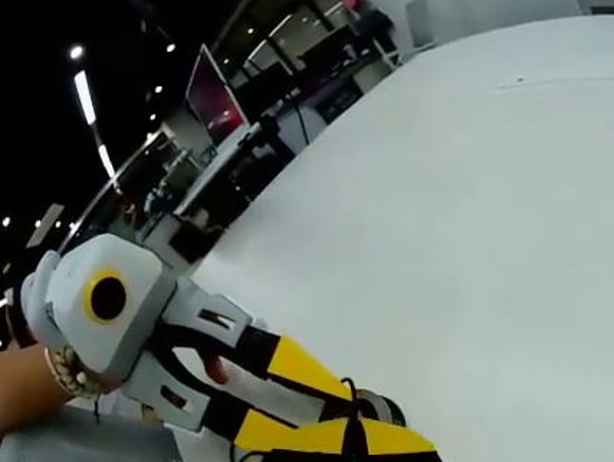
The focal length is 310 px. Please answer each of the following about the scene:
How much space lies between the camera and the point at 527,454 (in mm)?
74

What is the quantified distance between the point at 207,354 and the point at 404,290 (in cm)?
14.1

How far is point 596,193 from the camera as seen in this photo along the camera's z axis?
0.433 ft

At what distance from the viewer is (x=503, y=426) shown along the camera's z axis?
9.0cm

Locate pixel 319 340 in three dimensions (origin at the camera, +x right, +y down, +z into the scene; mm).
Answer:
(8, 79, 210)

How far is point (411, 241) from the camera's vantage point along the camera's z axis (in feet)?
0.734

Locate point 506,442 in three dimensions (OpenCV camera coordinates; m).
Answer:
(0.082, 0.088, 0.084)

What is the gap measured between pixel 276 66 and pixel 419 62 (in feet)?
6.932

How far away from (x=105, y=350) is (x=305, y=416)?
0.412 feet

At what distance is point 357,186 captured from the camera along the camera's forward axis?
0.357 metres

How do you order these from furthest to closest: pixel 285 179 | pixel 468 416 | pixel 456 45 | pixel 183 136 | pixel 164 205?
pixel 183 136
pixel 164 205
pixel 456 45
pixel 285 179
pixel 468 416

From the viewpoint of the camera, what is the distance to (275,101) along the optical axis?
250.9 centimetres

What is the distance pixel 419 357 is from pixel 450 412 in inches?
1.52

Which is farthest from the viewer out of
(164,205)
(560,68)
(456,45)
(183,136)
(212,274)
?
(183,136)

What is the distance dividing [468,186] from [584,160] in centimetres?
10.5

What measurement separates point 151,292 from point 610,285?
23.7cm

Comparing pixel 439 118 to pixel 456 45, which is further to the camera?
pixel 456 45

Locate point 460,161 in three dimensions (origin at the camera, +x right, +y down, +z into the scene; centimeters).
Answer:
(14.3, -7.0, 25.8)

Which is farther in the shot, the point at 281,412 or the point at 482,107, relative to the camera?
the point at 482,107

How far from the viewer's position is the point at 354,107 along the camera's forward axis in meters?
0.731

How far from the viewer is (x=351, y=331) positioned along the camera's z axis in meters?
0.196

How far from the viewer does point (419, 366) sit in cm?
14.4

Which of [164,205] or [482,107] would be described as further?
[164,205]
